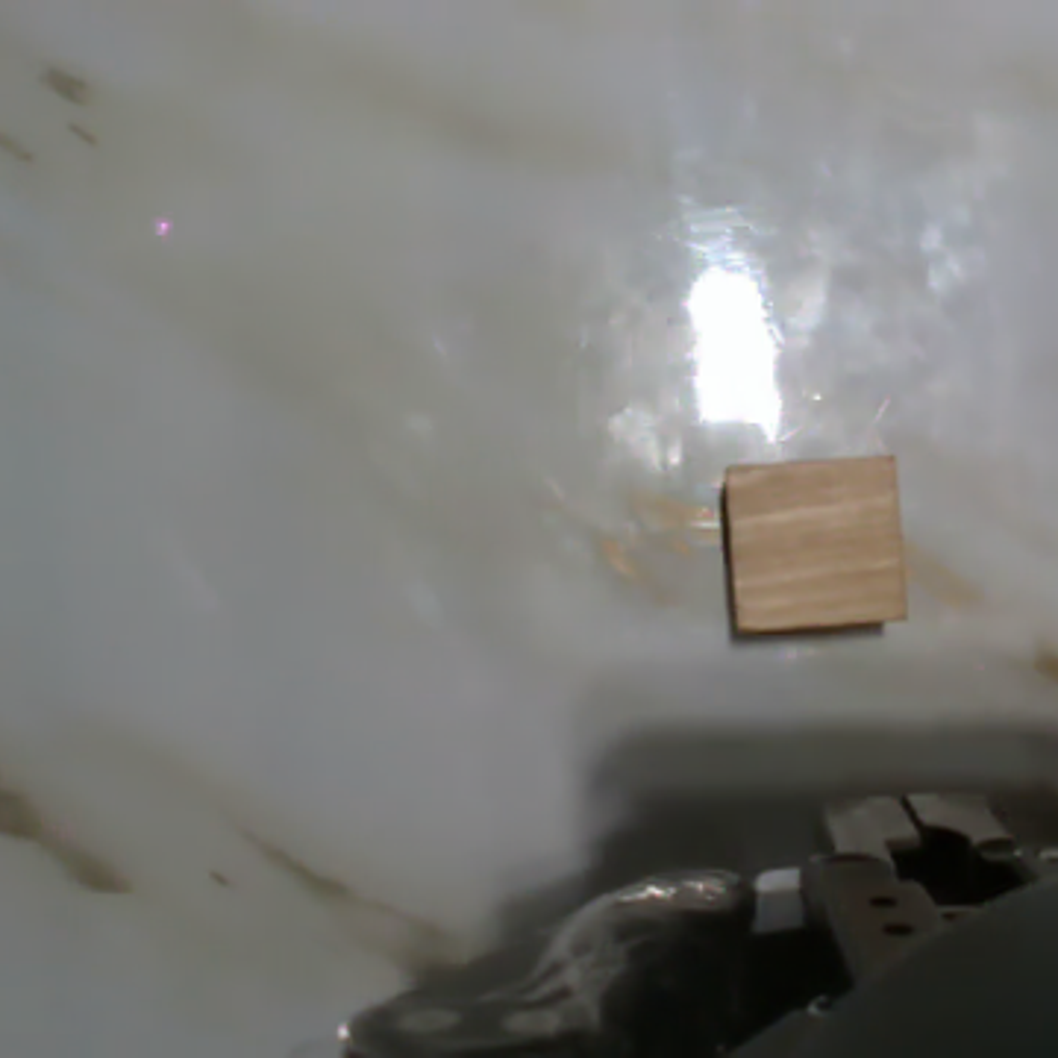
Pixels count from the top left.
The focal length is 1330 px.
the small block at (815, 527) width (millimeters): 30
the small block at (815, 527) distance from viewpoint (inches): 9.2
